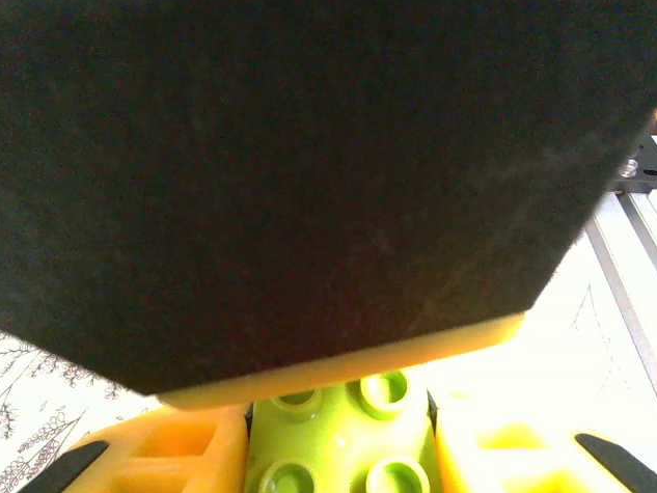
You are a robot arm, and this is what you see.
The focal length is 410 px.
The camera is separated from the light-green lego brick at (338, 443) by 66 mm.
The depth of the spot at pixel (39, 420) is 173 mm.
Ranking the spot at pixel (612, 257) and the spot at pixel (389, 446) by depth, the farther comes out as the spot at pixel (612, 257).
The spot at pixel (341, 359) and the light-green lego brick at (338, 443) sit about 38 mm from each other.
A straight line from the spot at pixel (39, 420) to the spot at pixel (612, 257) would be 302 mm long.
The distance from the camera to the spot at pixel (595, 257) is 230 mm.
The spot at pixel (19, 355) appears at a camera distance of 193 mm.
